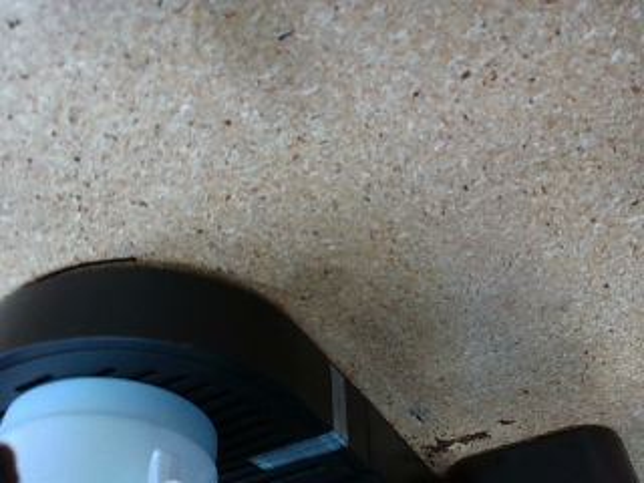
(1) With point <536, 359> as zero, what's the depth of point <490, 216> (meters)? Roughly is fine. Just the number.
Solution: -0.05
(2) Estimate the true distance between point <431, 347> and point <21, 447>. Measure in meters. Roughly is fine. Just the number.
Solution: 0.13
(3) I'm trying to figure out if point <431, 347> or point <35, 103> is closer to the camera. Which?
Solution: point <35, 103>
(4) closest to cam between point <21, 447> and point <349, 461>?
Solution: point <21, 447>
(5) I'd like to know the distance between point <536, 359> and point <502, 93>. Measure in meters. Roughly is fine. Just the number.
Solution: 0.11
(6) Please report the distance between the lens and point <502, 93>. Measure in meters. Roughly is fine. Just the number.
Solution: 0.15
